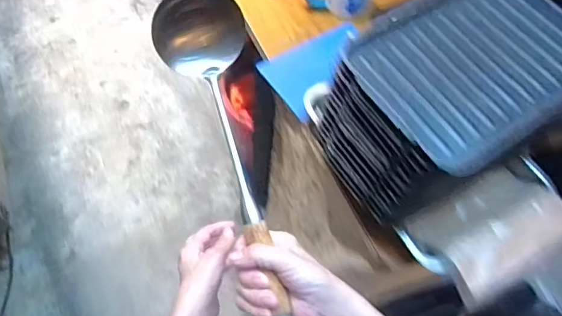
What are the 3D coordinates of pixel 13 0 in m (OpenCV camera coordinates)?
(-1.051, -0.618, 1.723)

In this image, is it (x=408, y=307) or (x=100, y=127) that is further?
(x=100, y=127)

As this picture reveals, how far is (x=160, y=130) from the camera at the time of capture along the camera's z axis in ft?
5.051

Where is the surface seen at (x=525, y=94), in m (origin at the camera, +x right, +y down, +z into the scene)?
(0.281, -0.073, 0.568)

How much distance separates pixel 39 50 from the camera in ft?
5.398

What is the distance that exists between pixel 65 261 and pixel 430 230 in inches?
43.19

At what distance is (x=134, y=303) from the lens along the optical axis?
1271 mm

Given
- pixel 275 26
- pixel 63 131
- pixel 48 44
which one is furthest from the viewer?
pixel 48 44

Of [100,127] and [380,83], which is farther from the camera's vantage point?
[100,127]

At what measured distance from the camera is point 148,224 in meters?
1.386

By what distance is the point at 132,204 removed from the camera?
4.637 feet

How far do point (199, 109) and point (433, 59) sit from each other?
110.0 cm

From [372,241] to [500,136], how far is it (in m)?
0.245

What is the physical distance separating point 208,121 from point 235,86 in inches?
9.42

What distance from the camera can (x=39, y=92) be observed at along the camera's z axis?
1580 millimetres

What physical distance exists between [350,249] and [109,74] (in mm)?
1210

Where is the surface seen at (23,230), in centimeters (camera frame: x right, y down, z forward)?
(-78.0, 22.1, 132.5)

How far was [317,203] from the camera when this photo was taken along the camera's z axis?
874 millimetres

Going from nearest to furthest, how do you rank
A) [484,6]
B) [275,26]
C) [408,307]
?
[484,6] < [275,26] < [408,307]

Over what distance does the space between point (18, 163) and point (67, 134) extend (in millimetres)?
181

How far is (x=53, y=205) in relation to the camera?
1382 mm

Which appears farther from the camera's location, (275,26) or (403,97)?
(275,26)

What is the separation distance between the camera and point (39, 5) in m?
1.735
